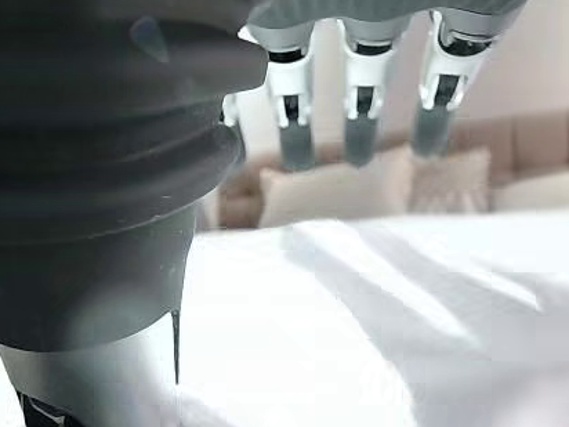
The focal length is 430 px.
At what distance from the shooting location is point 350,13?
9.2 cm

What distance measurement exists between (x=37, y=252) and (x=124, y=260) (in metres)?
0.011

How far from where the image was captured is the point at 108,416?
72 mm

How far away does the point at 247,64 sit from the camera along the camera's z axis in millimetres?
64

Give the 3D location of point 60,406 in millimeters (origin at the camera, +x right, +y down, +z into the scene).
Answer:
(-37, 32, 70)

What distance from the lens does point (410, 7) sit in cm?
9.2

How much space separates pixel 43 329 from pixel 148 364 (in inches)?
0.69

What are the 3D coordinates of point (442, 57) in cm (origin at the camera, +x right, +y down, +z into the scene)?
(4.7, -4.6, 13.4)

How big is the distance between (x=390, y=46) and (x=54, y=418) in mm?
122

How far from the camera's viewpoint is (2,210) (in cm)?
5.3

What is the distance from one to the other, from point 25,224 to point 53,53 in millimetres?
20

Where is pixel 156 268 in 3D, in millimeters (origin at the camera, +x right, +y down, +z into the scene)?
(-19, 8, 65)

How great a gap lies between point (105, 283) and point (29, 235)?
1.2 centimetres

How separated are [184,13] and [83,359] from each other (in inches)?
2.04

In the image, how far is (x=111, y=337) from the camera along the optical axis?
6.7cm

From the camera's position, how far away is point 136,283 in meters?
0.064

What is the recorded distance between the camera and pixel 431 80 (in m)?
0.149

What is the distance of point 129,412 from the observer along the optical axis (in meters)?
0.073
